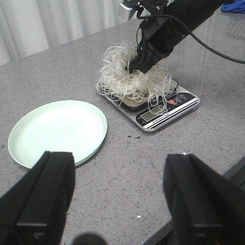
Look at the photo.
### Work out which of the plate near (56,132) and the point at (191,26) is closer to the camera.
The point at (191,26)

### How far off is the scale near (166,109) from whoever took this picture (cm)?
~49.3 centimetres

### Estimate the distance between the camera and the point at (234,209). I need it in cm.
~7.3 centimetres

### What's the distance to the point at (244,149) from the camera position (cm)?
~43.5 centimetres

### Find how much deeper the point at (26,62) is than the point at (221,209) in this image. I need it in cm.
~65.3 centimetres

